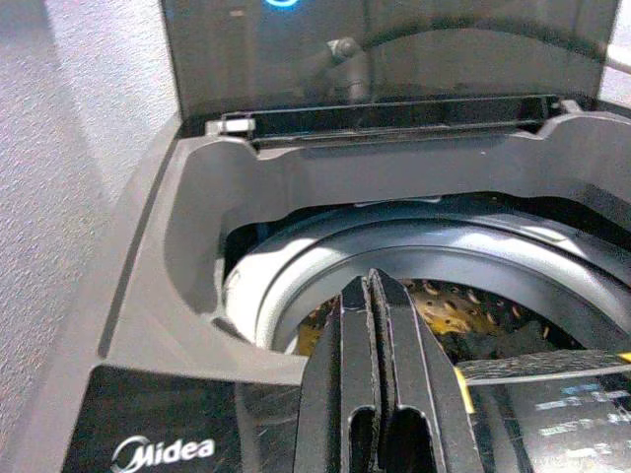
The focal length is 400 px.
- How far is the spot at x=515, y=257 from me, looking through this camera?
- Approximately 478 millimetres.
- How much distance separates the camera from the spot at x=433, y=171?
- Approximately 412 millimetres.
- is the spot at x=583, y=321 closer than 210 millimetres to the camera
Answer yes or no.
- No.
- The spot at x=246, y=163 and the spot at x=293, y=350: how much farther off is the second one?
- Approximately 123 millimetres.
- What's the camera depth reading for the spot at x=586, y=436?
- Approximately 134 millimetres.
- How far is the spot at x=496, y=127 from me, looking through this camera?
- Approximately 407 millimetres.
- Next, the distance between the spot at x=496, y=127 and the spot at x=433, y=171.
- Approximately 78 millimetres.
